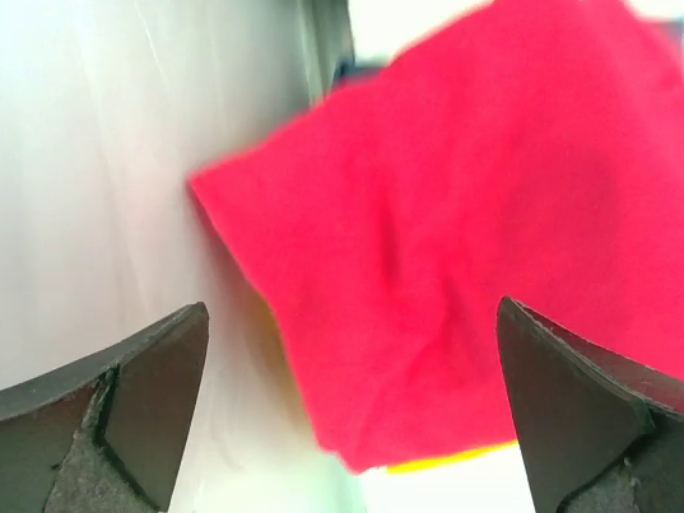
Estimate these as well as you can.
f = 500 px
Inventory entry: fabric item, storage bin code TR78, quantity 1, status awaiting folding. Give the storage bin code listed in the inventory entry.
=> The storage bin code is TR78.
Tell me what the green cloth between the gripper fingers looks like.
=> The cloth is red, not green.
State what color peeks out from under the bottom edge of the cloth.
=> Yellow.
Which has the larger distance to the camera, the red shirt located at (489, 238) or point (250, 35)?
=> Point (250, 35)
So how far is the red shirt located at (489, 238) from point (250, 35)?
=> About 20.5 centimetres
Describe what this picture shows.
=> A bright red piece of cloth lies between two dark gripper fingers, with a pale, slightly wrinkled surface to its left and a bit of yellow showing under its lower edge.
